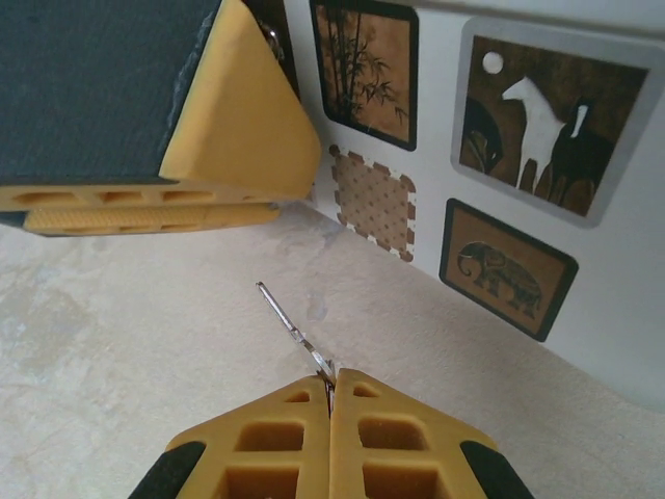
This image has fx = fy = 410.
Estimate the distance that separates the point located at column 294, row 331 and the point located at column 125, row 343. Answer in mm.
About 88 millimeters.
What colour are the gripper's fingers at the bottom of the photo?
They are yellow-orange.
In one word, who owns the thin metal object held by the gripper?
Unknown
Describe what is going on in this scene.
A yellow-orange gripper is holding a thin metallic object above a pale, mottled surface. Another yellow and dark piece sticks in from the upper left. On the right is a white surface decorated with pictures of animals and plants.
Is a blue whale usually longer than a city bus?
Yes, an adult blue whale is usually about twice as long as a typical city bus.
